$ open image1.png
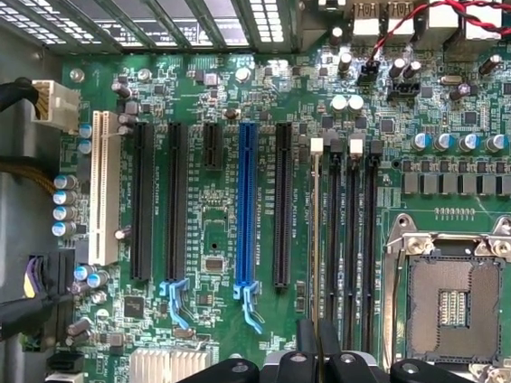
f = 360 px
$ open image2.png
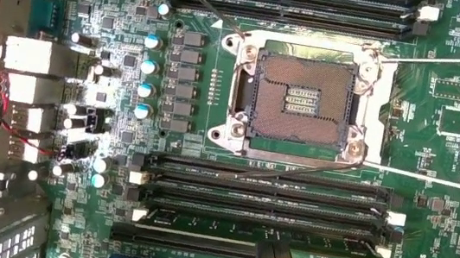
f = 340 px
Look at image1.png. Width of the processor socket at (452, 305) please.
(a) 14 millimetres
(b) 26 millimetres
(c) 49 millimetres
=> c
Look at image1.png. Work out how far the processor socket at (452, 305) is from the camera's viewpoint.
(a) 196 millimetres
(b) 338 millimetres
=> a
